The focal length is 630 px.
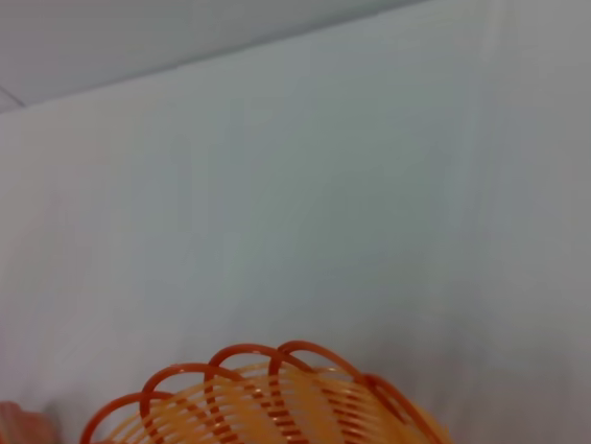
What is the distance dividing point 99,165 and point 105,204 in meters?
0.040

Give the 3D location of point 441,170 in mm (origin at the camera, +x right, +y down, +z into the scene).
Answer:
(68, -24, 294)

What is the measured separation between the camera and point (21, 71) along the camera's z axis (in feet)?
1.668

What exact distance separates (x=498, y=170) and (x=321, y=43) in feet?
0.515

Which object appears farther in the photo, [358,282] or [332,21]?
[332,21]

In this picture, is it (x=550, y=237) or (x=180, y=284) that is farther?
(x=180, y=284)

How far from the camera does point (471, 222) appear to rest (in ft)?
0.893

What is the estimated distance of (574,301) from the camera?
0.768 ft

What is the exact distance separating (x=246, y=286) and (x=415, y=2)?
0.187 meters

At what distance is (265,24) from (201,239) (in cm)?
14.8

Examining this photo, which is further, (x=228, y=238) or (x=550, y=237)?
(x=228, y=238)

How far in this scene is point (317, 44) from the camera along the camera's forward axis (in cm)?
38.7

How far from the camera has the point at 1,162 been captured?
0.521 meters

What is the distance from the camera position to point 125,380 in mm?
336

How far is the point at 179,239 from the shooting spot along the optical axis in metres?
0.367

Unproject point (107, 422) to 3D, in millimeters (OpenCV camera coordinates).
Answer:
(-93, 100, 321)

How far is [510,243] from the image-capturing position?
0.258m
